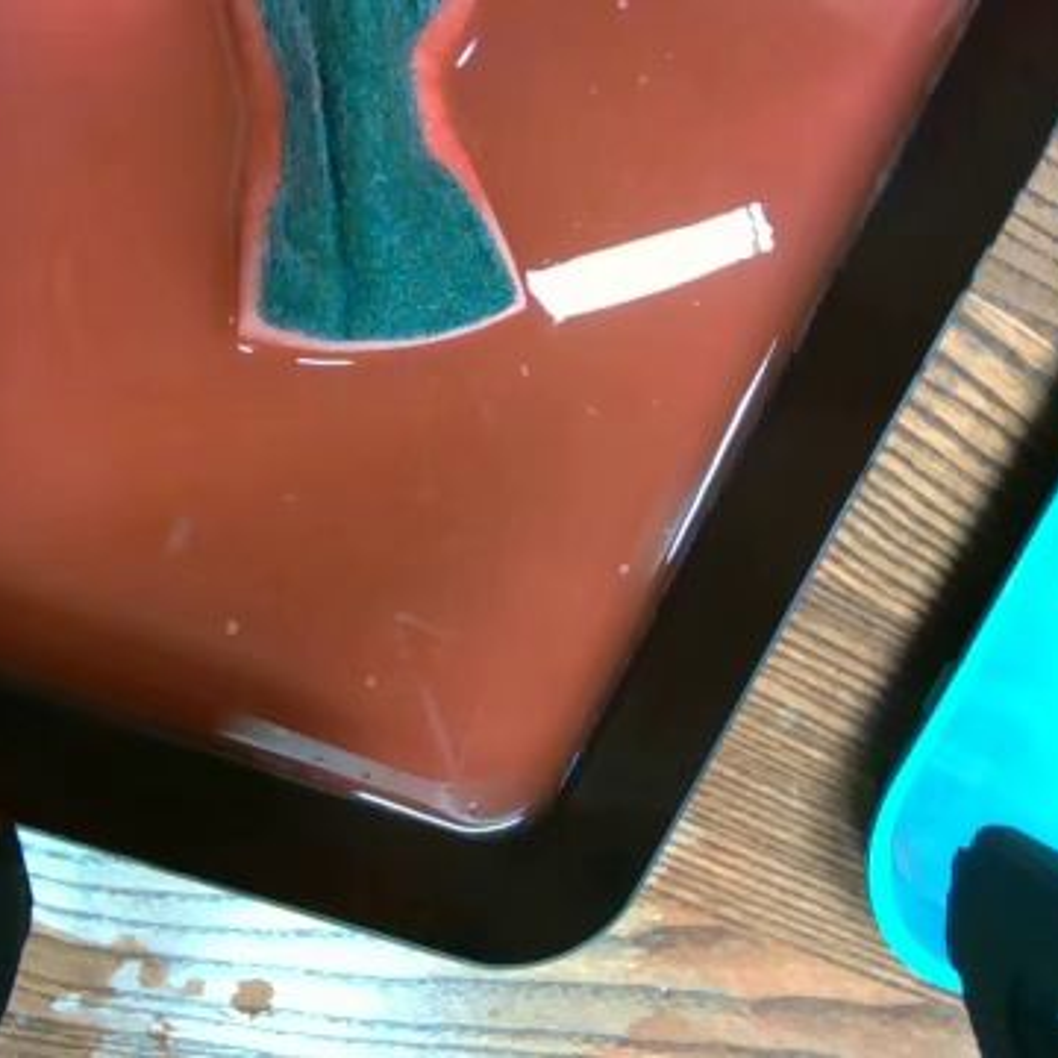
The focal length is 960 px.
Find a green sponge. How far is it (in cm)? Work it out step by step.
Location: (380, 263)
Opposite edges: (249, 175), (473, 173)
Size in pixels = √((473 - 249)² + (175 - 173)²) = 224 px
Physical size ≈ 3.8 cm
Depth = focal length · physical size / size in pixels = 960 · 3.8 / 224 = 16.3 cm
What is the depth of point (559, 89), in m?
0.18
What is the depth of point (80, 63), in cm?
16.7
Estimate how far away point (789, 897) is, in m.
0.25
